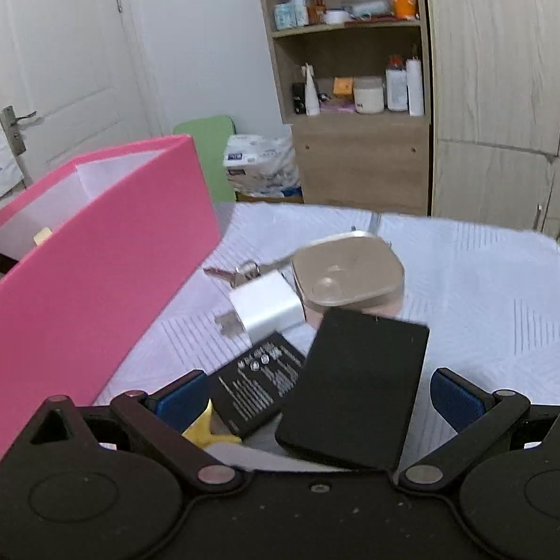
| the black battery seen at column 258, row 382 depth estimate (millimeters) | 192 |
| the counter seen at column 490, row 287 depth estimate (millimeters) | 237 |
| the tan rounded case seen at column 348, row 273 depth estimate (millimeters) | 225 |
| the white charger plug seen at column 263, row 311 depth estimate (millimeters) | 215 |
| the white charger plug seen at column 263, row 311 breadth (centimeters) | 4.0 |
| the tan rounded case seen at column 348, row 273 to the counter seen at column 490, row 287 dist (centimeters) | 10.6 |
